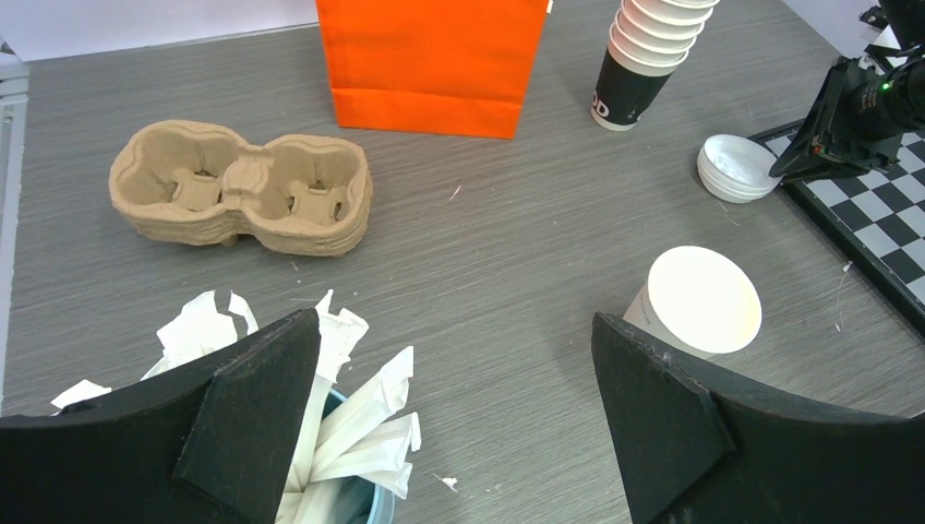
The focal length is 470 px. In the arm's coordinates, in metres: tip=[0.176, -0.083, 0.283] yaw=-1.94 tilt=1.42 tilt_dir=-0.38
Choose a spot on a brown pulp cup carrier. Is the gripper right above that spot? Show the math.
Brown pulp cup carrier: at (206, 188)
Where the gripper would land: (428, 462)
Error right in the picture: about -0.221 m
Error up in the picture: about 0.233 m
Picture right, in the arm's axes = (cos(yaw), sin(yaw)) = (cos(-1.94), sin(-1.94)) = (-0.361, -0.933)
Picture up, in the arm's axes = (-sin(yaw), cos(yaw)) = (0.933, -0.361)
Move = error right * picture right + error up * picture up = -0.221 * (-0.361, -0.933) + 0.233 * (0.933, -0.361) = (0.297, 0.122) m
Goal = tip + move = (0.176, -0.083) + (0.297, 0.122) = (0.473, 0.039) m
Distance to move = sqrt(0.297^2 + 0.122^2) = 0.321 m
Lined up (within 0.02 m)? 0.321 >= 0.02, so no
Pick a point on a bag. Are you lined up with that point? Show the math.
Bag: at (429, 59)
Where the gripper would land: (428, 462)
Error right in the picture: about -0.015 m
Error up in the picture: about 0.363 m
Picture right, in the arm's axes = (cos(yaw), sin(yaw)) = (cos(-1.94), sin(-1.94)) = (-0.361, -0.933)
Picture up, in the arm's axes = (-sin(yaw), cos(yaw)) = (0.933, -0.361)
Move = error right * picture right + error up * picture up = -0.015 * (-0.361, -0.933) + 0.363 * (0.933, -0.361) = (0.344, -0.117) m
Goal = tip + move = (0.176, -0.083) + (0.344, -0.117) = (0.520, -0.200) m
Distance to move = sqrt(0.344^2 + (-0.117)^2) = 0.363 m
Lined up (within 0.02 m)? 0.363 >= 0.02, so no
